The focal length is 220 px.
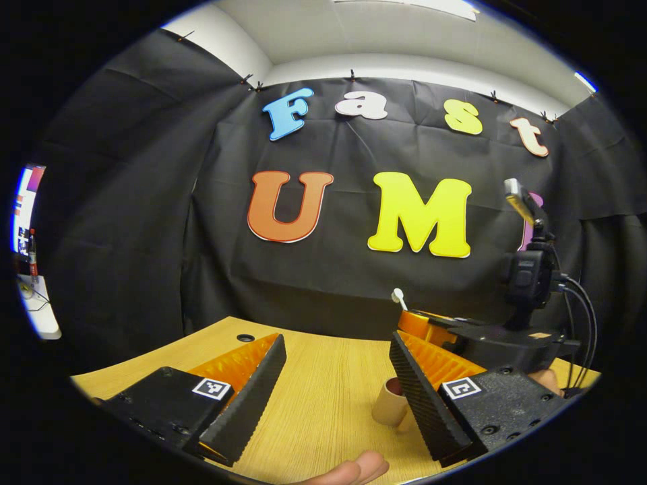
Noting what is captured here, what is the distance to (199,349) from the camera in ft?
1.276

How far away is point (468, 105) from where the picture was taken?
2.113ft

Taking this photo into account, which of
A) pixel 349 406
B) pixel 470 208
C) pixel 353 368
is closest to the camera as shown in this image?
pixel 349 406

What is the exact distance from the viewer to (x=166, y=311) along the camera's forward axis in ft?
1.906

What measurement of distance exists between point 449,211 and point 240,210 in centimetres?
71.1

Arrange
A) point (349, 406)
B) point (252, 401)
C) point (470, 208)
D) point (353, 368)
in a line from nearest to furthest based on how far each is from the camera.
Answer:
1. point (252, 401)
2. point (349, 406)
3. point (353, 368)
4. point (470, 208)

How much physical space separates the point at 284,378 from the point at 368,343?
12.52 inches

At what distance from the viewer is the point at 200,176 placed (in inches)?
27.84

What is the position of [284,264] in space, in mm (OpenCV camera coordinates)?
(-124, 79, 676)

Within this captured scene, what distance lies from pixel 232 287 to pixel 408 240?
597 mm

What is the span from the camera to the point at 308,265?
0.670 meters

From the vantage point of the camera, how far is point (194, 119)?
0.612 m

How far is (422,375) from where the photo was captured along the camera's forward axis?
7.8 cm

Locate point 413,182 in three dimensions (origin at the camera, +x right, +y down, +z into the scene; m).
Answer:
(0.297, -0.230, 0.653)

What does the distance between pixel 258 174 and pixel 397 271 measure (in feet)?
2.012

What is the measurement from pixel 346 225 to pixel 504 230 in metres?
0.565

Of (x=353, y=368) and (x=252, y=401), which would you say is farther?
(x=353, y=368)

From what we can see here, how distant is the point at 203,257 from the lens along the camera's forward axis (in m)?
0.686

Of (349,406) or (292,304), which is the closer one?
(349,406)

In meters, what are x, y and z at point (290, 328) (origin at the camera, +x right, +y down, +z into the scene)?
(-0.111, 0.315, 0.647)

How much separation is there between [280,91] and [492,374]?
4.105ft

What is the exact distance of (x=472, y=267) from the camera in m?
0.572

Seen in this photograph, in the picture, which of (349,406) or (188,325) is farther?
(188,325)
